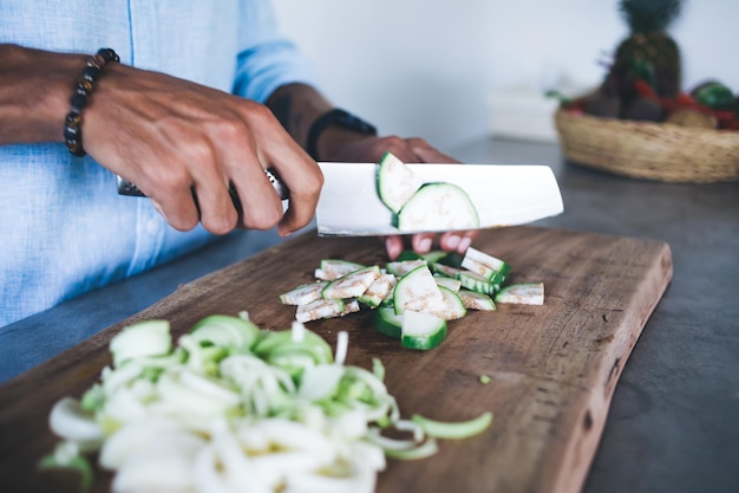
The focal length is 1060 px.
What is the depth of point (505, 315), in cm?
70.1
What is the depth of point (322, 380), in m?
0.558
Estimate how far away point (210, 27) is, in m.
0.850
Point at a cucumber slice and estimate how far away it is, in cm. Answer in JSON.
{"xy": [438, 209], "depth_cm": 77.3}
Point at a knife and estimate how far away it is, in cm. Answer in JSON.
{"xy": [377, 219], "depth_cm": 77.8}
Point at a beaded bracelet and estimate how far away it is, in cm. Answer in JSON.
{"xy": [83, 98], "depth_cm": 61.5}
